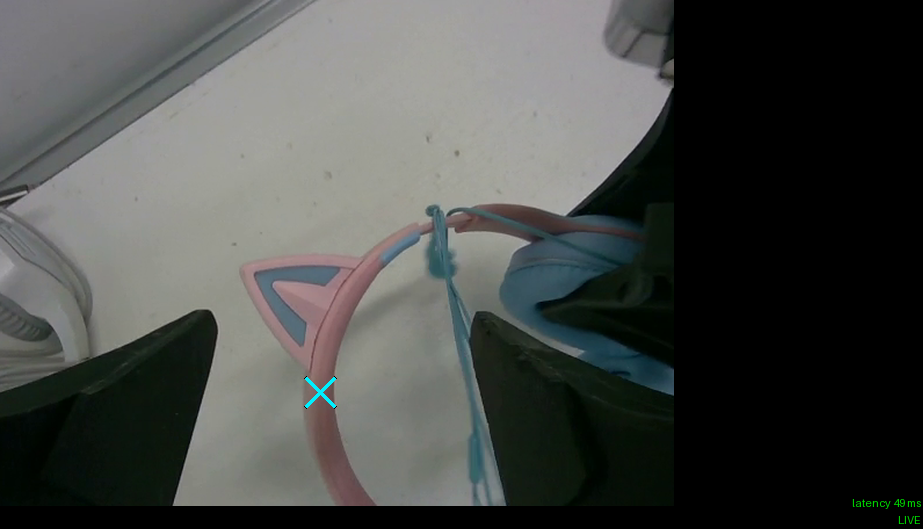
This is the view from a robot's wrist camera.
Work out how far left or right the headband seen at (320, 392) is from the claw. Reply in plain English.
The arm's lateral step to align the jaws with the headband seen at (320, 392) is 0.9 centimeters to the left.
